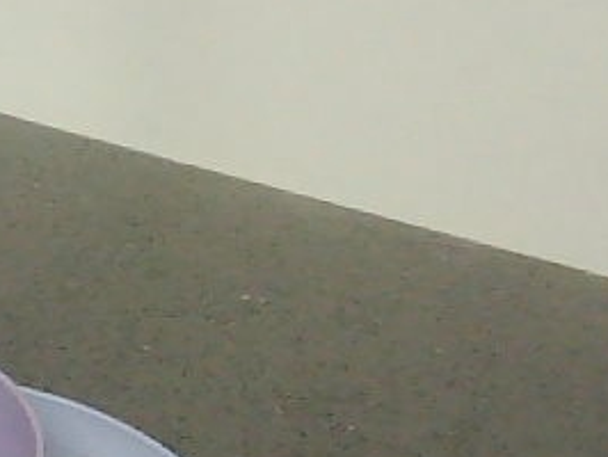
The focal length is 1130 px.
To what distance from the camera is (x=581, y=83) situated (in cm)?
63.7

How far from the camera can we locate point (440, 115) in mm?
661

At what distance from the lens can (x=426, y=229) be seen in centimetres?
68.8

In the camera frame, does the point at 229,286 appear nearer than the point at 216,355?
No

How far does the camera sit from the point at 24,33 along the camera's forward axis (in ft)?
2.298

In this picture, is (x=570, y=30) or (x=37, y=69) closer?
(x=570, y=30)

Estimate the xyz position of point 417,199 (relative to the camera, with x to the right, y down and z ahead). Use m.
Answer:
(0.067, -0.017, 0.684)

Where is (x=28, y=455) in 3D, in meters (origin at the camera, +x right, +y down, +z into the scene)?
(-0.084, 0.070, 0.338)

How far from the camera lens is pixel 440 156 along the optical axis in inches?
26.40

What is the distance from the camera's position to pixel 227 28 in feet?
2.199

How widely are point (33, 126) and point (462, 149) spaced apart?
0.267 meters

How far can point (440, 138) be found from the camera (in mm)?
666

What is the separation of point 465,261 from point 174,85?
20.4 centimetres

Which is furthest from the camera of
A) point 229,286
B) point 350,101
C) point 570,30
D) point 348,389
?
point 350,101

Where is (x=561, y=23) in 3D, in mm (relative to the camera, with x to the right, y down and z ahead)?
(136, -109, 628)

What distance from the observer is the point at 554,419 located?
52.8 centimetres

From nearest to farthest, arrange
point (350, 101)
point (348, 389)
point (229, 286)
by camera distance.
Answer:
point (348, 389), point (229, 286), point (350, 101)

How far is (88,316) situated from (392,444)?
0.502 feet

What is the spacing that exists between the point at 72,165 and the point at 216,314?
17.3 centimetres

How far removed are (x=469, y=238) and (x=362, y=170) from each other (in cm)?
7.5

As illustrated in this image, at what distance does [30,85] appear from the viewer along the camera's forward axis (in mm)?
714

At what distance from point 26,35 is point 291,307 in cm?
26.5

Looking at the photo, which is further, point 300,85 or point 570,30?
point 300,85
